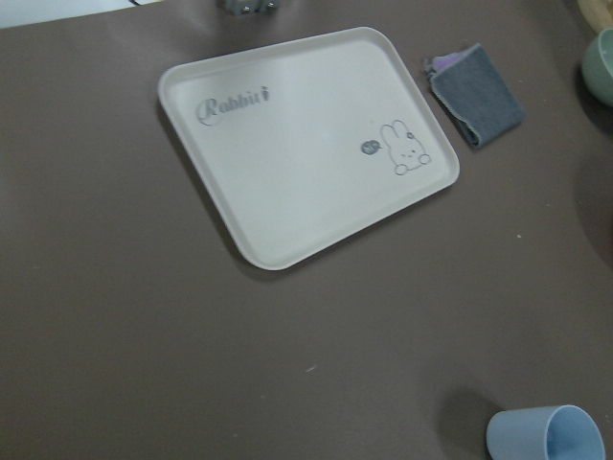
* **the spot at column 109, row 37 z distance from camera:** 0.429 meters
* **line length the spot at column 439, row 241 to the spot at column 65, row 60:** 0.422 meters
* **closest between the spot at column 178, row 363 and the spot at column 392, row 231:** the spot at column 178, row 363
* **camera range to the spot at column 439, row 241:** 0.514 meters
